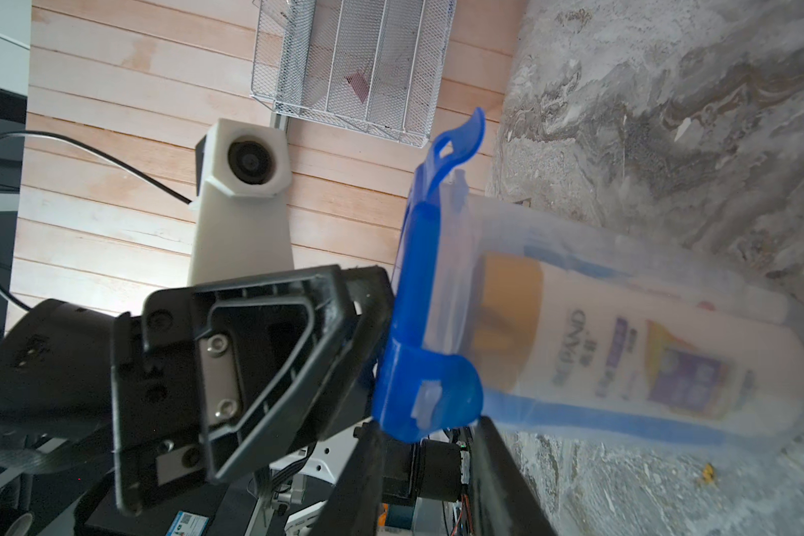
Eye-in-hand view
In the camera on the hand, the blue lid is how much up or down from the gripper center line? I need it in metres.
Up 0.011 metres
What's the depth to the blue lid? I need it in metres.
About 0.093 metres
